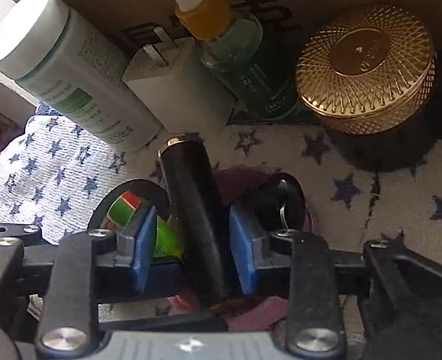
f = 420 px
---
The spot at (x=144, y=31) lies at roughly 9 in from the camera.
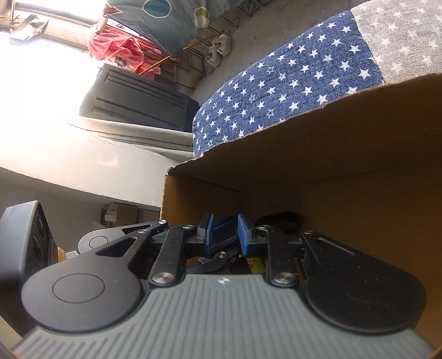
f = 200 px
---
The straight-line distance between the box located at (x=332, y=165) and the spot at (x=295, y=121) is 3 in.
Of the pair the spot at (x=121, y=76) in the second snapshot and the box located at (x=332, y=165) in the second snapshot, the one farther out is the spot at (x=121, y=76) in the second snapshot.
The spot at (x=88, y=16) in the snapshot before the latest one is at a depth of 9 in.
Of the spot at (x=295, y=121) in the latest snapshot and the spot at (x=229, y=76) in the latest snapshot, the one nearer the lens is the spot at (x=295, y=121) in the latest snapshot.
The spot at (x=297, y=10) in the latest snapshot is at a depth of 37 in.
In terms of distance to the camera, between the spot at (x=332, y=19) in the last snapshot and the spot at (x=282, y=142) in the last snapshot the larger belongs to the spot at (x=332, y=19) in the last snapshot.
